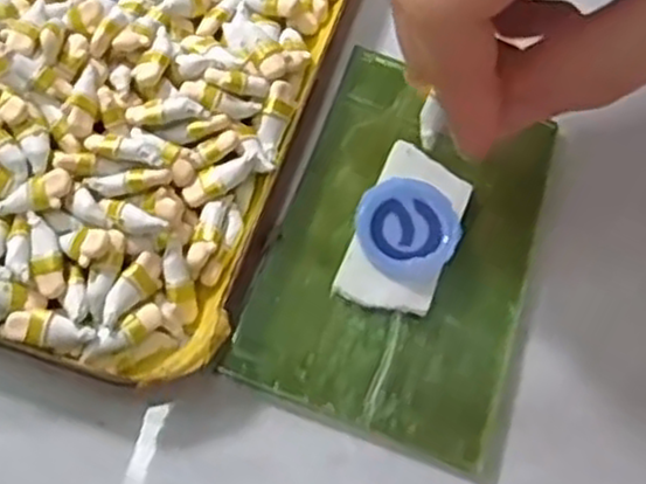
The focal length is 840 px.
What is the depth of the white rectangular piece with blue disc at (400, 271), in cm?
22.4
